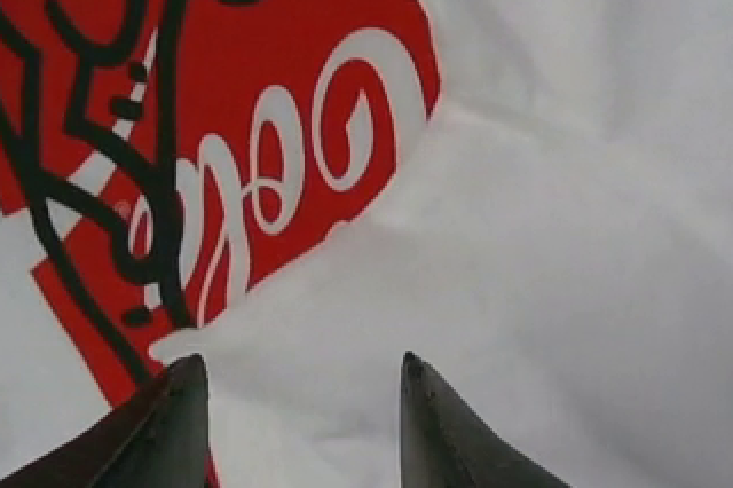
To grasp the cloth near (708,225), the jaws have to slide right.
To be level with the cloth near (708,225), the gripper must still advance 6.2 cm.
